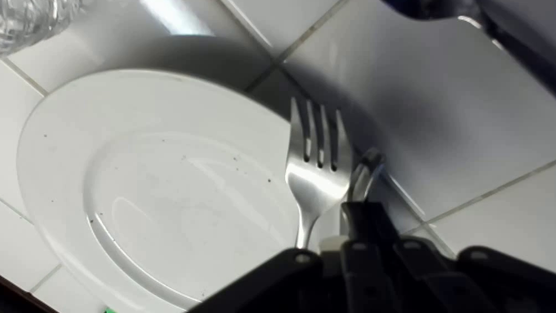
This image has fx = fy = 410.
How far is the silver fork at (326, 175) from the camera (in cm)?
16.9
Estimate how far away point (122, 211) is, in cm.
24.1
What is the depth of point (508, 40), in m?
0.148
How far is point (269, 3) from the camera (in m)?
0.165
